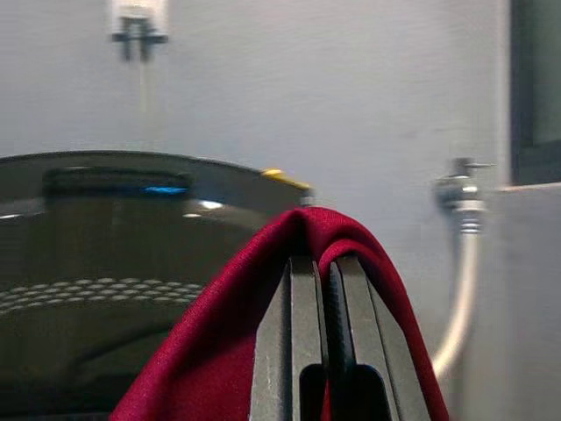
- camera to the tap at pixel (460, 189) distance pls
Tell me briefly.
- Maybe 58.1 centimeters.
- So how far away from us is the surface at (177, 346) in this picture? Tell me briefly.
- It's 9.7 centimeters away.
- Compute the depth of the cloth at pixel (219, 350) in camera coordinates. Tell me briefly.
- Maybe 10.1 centimeters.
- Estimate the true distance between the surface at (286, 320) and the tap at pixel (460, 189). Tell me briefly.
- 58.7 centimeters or so.
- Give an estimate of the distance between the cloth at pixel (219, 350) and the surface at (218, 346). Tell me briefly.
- Somewhere around 0.1 centimeters.
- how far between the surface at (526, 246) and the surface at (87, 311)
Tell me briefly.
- Just about 61.6 centimeters.
